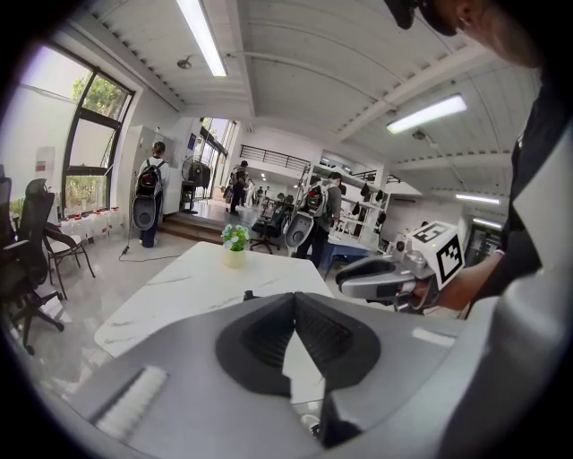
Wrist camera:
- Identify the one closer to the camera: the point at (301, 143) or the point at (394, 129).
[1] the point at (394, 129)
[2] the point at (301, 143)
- [1] the point at (394, 129)
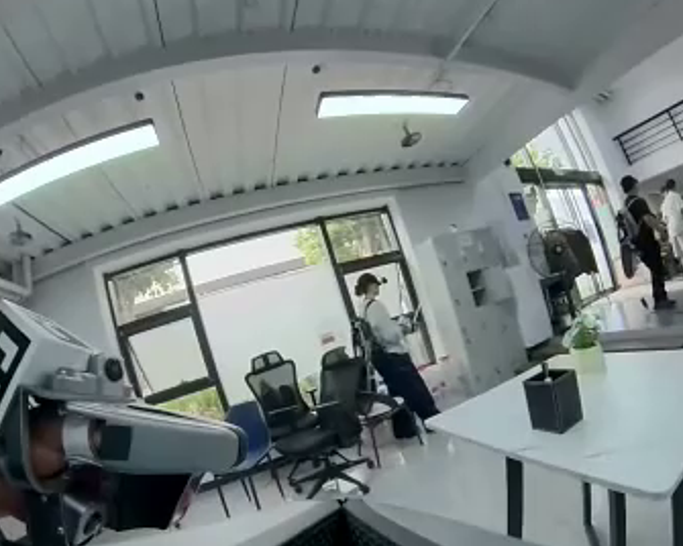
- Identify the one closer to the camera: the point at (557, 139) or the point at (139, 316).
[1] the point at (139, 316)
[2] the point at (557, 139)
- [1] the point at (139, 316)
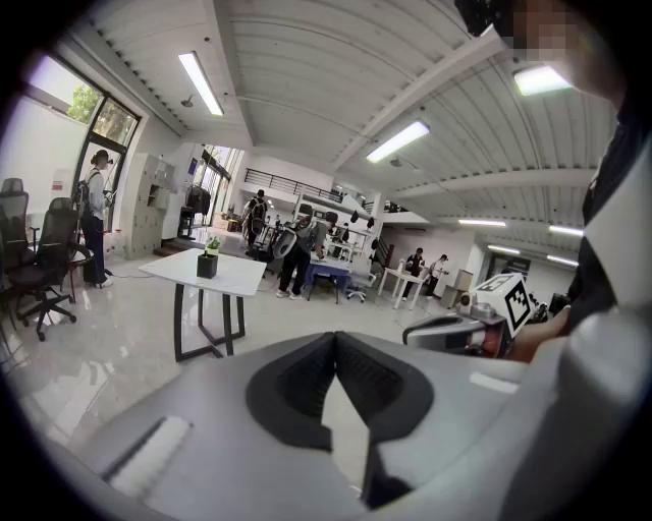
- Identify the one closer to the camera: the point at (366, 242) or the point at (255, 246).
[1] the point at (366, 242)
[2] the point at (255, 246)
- [2] the point at (255, 246)
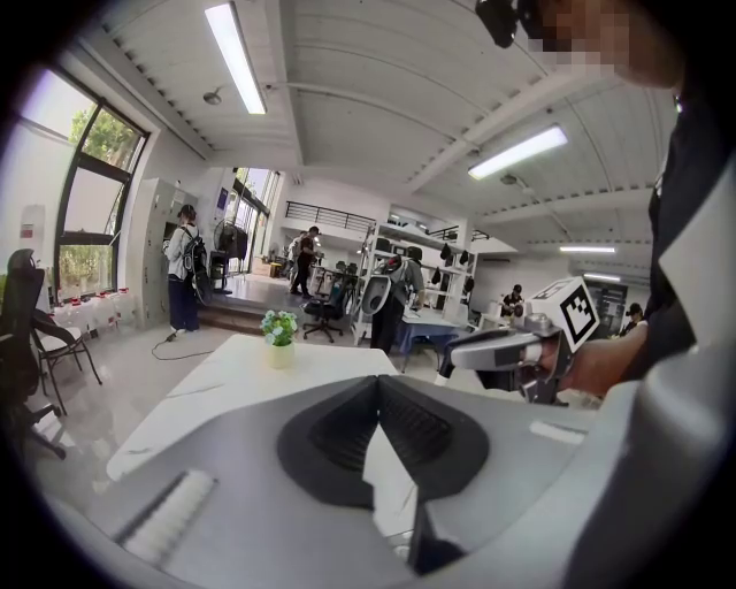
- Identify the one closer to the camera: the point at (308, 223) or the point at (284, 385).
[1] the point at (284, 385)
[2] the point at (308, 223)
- [1] the point at (284, 385)
